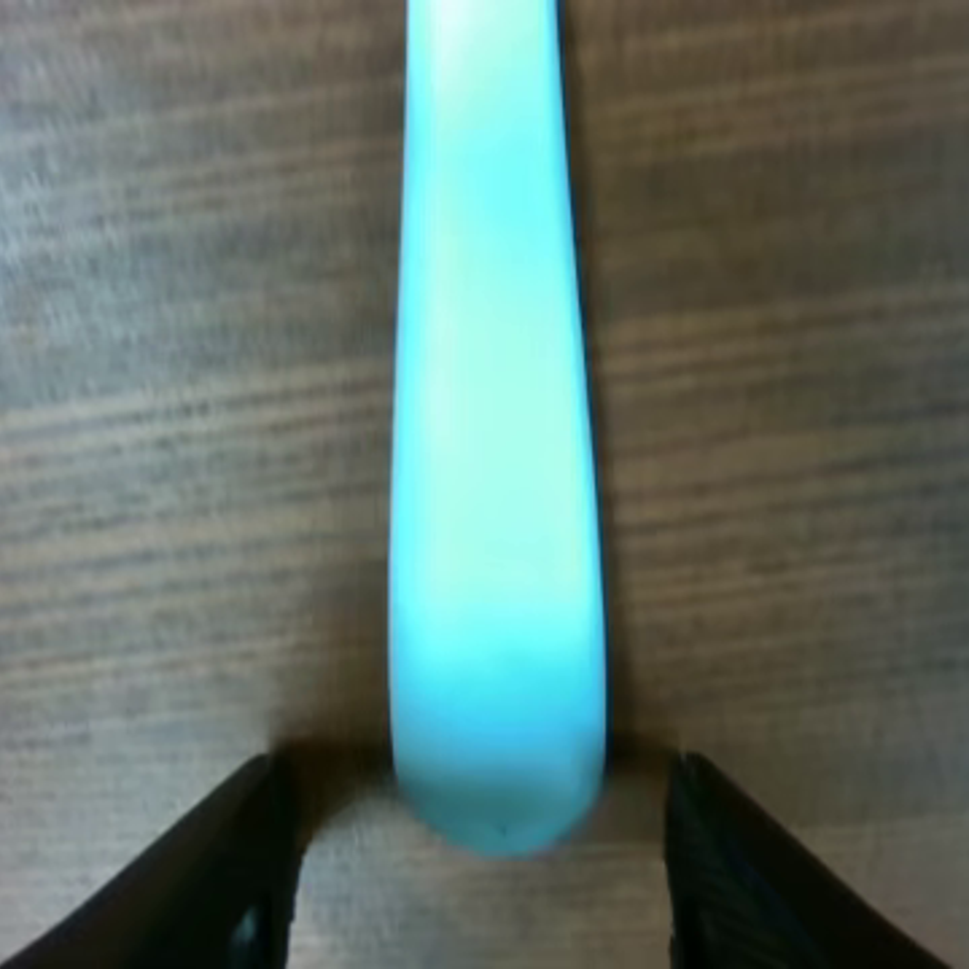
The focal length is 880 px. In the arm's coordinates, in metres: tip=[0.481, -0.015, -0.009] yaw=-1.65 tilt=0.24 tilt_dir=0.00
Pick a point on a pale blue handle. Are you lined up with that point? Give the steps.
Pale blue handle: at (493, 515)
Going straight down, the gripper lands at: (477, 795)
Offset right in the image ~ 0.002 m
Offset up in the image ~ 0.032 m
Image right, in the arm's axes = (cos(yaw), sin(yaw)) = (cos(-1.65), sin(-1.65)) = (-0.079, -0.997)
Image up, in the arm's axes = (-sin(yaw), cos(yaw)) = (0.997, -0.079)
Move = offset right * image right + offset up * image up = 0.002 * (-0.079, -0.997) + 0.032 * (0.997, -0.079) = (0.032, -0.005) m
New position = tip + move = (0.481, -0.015) + (0.032, -0.005) = (0.513, -0.020) m
Distance to move = sqrt(0.032**2 + (-0.005)**2) = 0.032 m
Lined up (within 0.02 m)? 0.032 >= 0.02, so no
